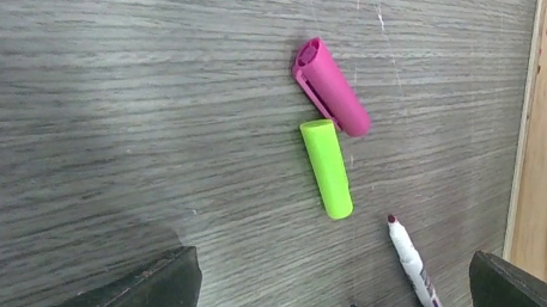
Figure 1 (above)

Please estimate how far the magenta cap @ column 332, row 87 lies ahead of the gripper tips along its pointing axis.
About 5.4 centimeters, forward only.
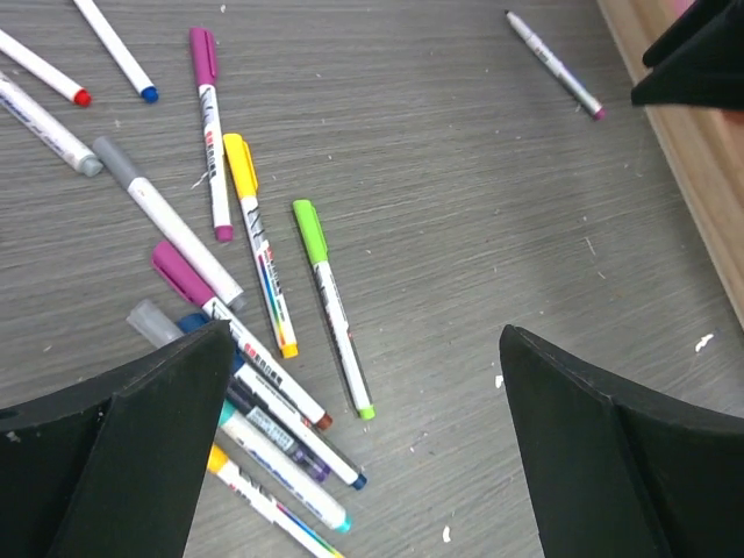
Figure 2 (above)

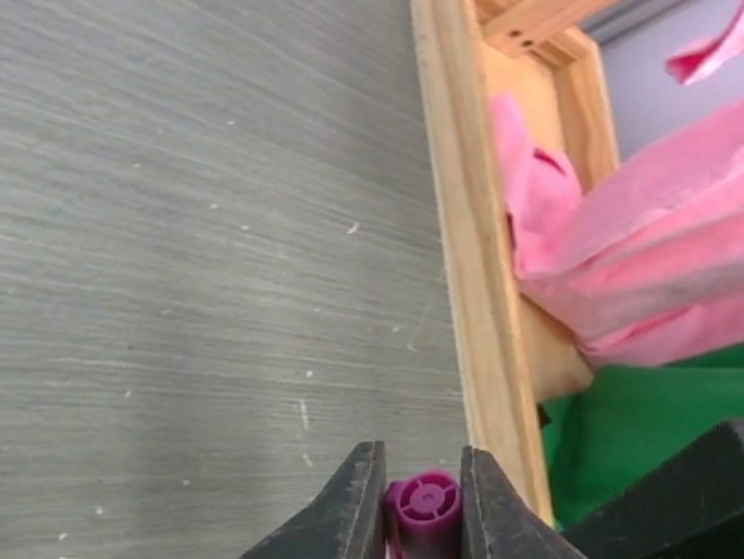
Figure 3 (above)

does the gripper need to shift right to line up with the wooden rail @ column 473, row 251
Yes.
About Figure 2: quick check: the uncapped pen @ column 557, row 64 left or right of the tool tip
I'm going with right.
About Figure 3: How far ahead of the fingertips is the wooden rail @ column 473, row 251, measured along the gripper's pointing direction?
33.1 centimeters more.
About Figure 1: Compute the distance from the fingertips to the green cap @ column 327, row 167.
It measures 3.9 centimeters.
